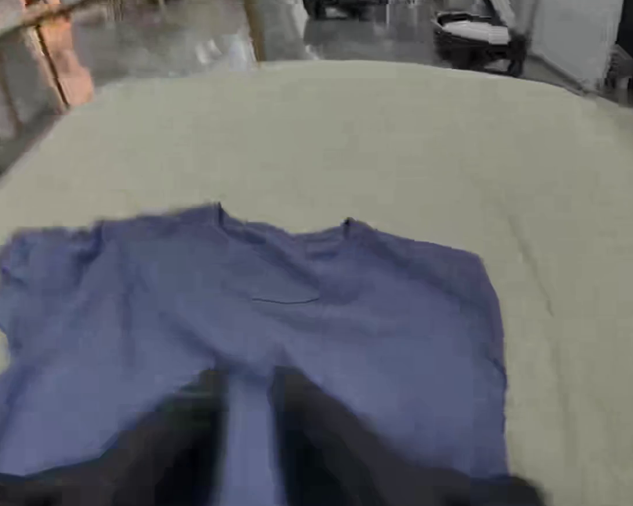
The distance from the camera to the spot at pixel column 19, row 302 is 10.0 in.
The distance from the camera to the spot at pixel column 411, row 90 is 25.4 in.
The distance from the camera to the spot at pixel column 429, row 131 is 20.6 in.
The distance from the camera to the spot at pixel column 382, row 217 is 15.1 in.
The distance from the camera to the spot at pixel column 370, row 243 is 10.6 in.
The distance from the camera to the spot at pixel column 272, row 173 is 17.1 in.
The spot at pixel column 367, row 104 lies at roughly 23.0 in from the camera.
